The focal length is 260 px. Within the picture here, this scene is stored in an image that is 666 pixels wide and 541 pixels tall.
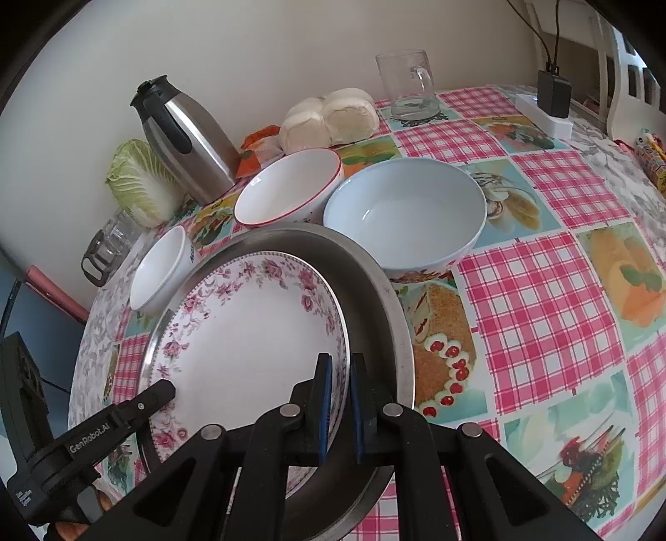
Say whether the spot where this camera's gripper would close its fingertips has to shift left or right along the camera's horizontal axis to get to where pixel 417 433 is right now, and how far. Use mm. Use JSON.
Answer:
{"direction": "right", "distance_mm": 22}

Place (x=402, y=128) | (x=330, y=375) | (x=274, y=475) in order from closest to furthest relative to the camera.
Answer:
(x=274, y=475) → (x=330, y=375) → (x=402, y=128)

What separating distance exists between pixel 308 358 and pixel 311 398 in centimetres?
6.8

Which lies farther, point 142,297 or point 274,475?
point 142,297

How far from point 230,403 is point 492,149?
37.6 centimetres

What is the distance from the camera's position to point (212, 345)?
0.190 meters

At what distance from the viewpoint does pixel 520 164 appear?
0.209 m

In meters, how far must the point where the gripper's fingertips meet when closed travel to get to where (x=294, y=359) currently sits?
0.037

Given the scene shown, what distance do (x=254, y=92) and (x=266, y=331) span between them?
523 mm

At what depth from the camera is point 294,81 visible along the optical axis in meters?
0.389

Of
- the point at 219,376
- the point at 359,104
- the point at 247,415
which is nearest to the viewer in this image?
the point at 247,415

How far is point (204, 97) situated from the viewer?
0.381 metres

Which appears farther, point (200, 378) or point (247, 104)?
point (247, 104)

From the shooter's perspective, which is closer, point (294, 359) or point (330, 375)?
point (330, 375)

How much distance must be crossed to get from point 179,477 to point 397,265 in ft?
0.548

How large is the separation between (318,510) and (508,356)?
145 mm

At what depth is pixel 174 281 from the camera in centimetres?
22.9

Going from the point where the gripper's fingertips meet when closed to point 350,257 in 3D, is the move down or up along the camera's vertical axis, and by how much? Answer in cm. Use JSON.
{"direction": "up", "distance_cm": 5.6}

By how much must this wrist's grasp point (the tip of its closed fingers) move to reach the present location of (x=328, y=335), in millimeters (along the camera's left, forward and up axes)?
(6, 12, 13)

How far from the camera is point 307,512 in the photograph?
85mm

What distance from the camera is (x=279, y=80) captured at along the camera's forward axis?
1.257 ft

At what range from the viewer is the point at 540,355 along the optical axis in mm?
128

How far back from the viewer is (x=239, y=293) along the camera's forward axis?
0.195 metres

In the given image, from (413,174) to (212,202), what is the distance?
1.247 ft

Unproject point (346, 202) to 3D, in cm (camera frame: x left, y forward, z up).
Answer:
(-0.7, 19.3, 7.1)

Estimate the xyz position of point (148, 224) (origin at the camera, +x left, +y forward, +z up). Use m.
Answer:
(0.420, 0.440, 0.153)

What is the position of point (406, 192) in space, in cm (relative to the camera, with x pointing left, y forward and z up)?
(-5.8, 19.6, 8.4)
